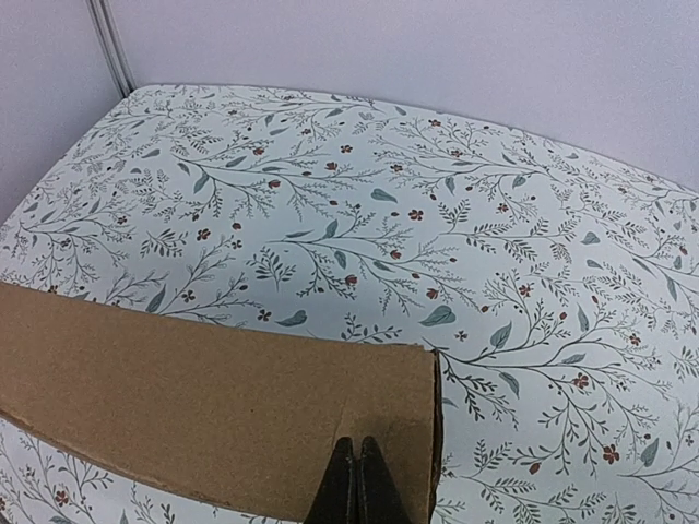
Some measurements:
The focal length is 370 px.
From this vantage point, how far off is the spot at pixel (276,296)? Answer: about 34.4cm
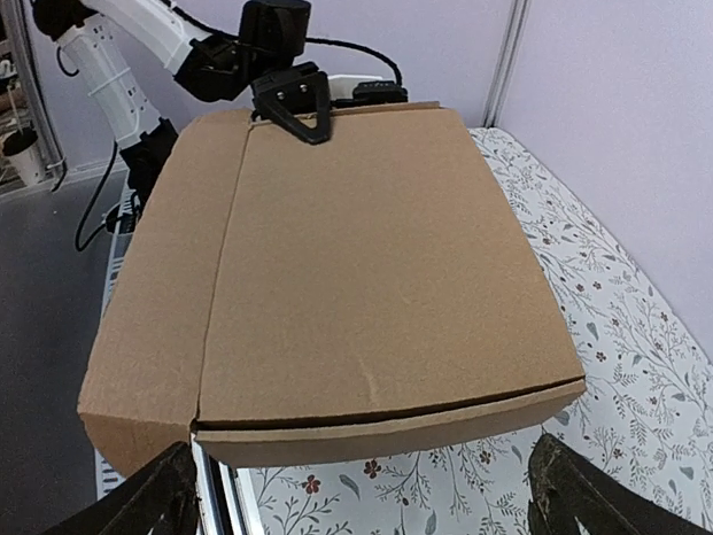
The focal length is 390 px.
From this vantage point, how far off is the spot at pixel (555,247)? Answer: about 61.1cm
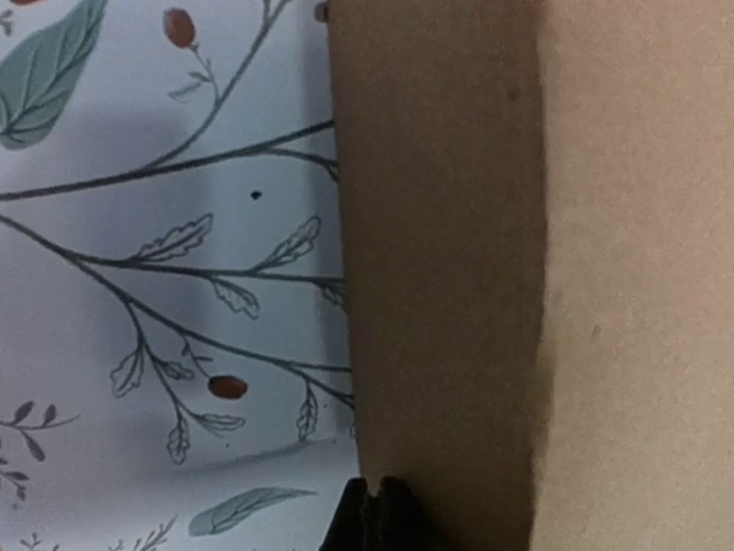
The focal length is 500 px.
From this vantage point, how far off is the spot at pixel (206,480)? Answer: about 10.3cm
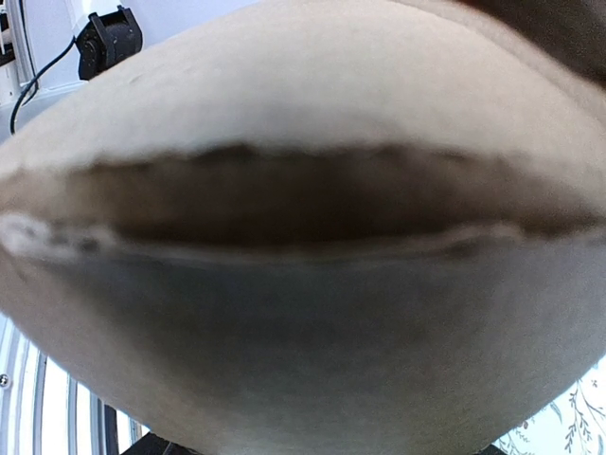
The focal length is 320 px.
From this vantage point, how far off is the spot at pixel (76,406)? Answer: about 14.9cm
